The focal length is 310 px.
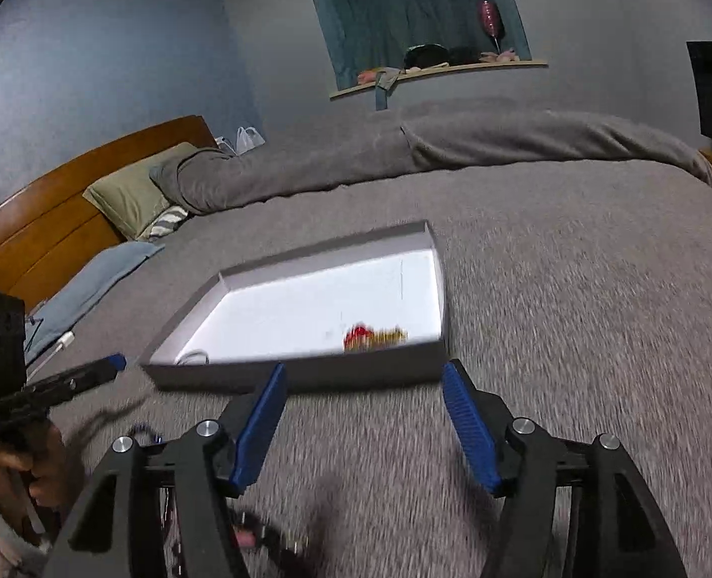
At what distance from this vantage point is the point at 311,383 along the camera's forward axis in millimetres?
206

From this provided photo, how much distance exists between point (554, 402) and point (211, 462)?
0.547ft

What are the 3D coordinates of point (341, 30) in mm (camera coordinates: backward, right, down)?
(-1721, -121, -1940)

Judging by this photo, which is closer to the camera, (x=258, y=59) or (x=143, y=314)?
(x=143, y=314)

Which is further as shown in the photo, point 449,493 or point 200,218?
point 200,218

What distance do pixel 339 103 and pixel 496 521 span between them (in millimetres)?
2481

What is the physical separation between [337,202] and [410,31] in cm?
247.1

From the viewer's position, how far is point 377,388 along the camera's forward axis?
0.646 feet

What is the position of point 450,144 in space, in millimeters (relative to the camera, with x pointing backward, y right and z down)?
(-611, 208, -322)

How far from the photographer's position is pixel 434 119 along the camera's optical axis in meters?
0.66

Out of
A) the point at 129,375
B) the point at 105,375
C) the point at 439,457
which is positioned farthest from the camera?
the point at 129,375

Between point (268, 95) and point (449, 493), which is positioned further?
point (268, 95)

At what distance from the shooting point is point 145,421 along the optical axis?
22.5 cm

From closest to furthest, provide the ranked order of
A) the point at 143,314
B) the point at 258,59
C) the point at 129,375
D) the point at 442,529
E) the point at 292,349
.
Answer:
the point at 442,529 → the point at 292,349 → the point at 129,375 → the point at 143,314 → the point at 258,59

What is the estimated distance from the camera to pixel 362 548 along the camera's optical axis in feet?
0.35

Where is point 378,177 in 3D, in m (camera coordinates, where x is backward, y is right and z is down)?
(-0.716, 0.053, -0.269)

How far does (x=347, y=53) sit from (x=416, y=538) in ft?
8.46

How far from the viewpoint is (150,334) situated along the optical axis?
1.269ft

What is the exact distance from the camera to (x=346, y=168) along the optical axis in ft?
2.45

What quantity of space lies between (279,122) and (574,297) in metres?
2.60

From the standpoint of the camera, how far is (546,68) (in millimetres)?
1406

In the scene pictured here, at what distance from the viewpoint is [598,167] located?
0.42 metres

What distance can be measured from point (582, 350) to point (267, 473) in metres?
0.21
